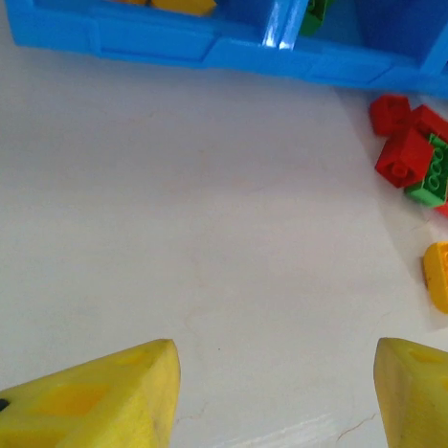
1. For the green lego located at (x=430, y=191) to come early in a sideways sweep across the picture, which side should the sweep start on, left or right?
Right
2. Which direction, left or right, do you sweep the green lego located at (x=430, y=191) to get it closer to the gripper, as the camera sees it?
Left
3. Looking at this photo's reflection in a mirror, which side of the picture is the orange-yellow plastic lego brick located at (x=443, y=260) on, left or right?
Left
